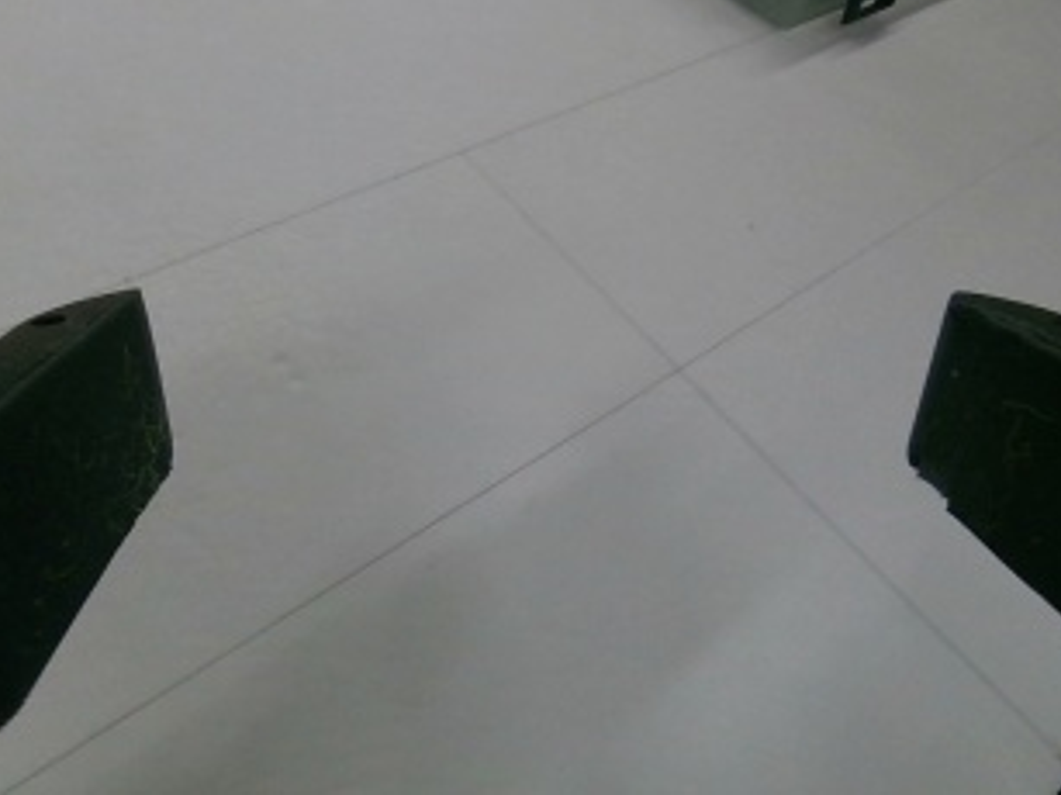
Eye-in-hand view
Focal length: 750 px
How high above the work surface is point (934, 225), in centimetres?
0.0 centimeters
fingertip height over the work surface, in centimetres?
6.0 centimeters
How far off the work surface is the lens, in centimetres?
14.5 centimeters
